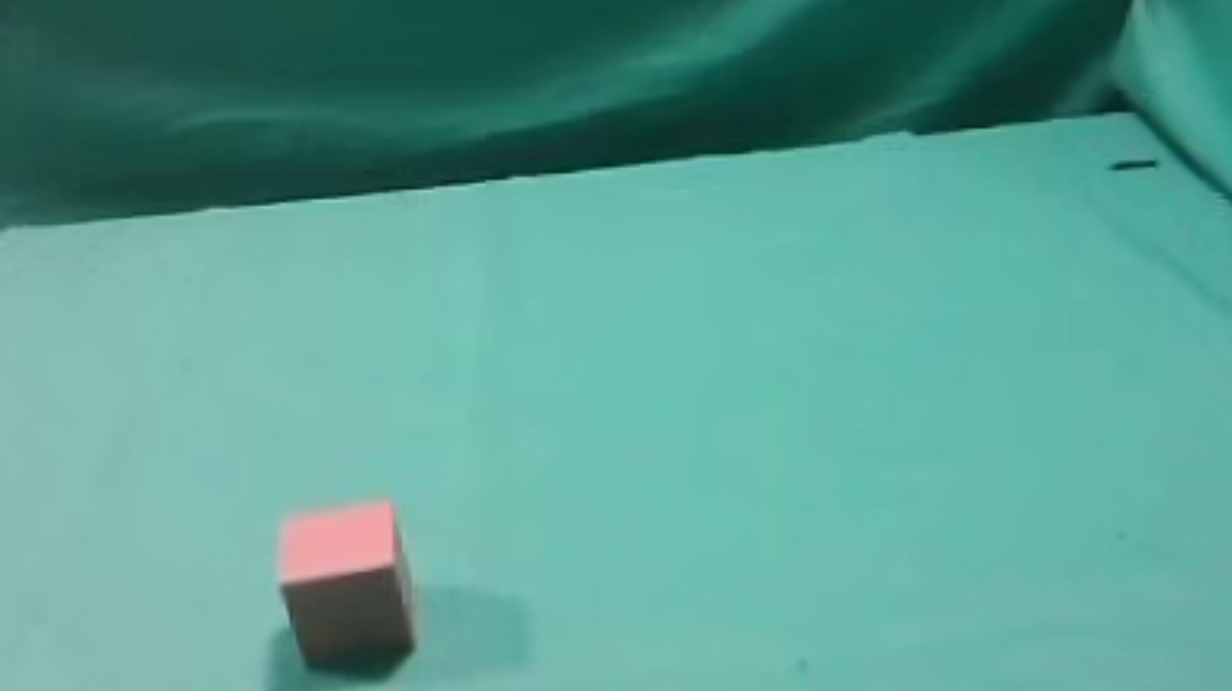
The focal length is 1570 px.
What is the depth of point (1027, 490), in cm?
43.9
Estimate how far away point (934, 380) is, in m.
0.492
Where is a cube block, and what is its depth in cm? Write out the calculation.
Location: (349, 583)
Opposite edges: (330, 508), (363, 672)
Size in the image = √((363 - 330)² + (672 - 508)²) = 167 px
Physical size ≈ 4.3 cm
Depth = focal length · physical size / size in the image = 1570 · 4.3 / 167 = 40.4 cm
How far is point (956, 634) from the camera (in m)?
0.388
